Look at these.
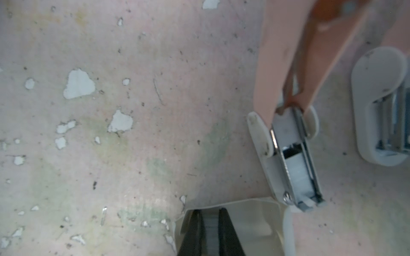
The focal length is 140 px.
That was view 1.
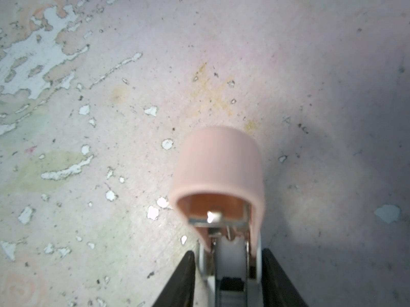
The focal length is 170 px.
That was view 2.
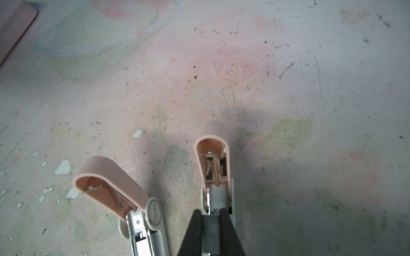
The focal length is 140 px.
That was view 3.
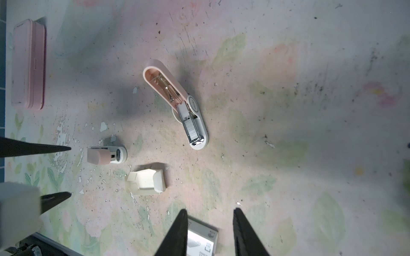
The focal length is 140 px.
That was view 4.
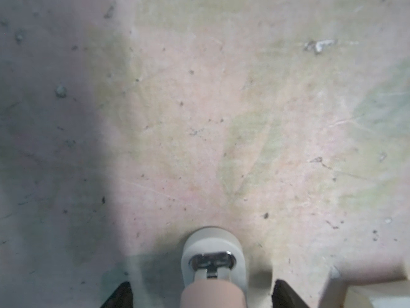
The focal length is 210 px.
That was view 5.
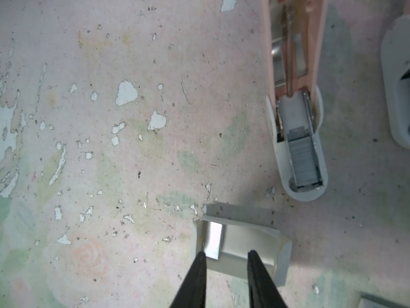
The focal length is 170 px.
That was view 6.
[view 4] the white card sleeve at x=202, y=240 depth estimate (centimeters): 18.1
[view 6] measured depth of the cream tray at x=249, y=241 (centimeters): 11.9
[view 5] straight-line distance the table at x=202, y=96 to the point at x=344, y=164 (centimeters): 6.0
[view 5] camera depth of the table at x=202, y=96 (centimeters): 7.6
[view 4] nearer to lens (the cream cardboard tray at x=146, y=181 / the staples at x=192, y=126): staples
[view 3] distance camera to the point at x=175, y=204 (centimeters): 14.3
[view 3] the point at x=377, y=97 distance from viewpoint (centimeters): 14.4
